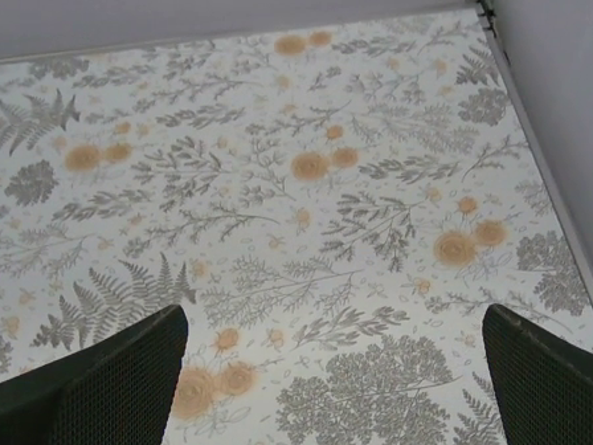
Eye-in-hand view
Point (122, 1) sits 69.3 cm from the camera.
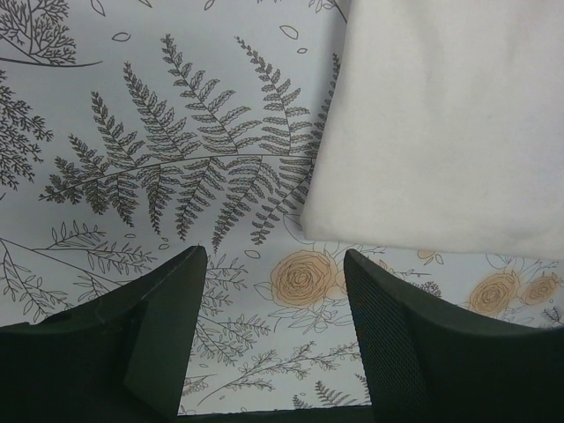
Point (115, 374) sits 7.0 cm from the camera.
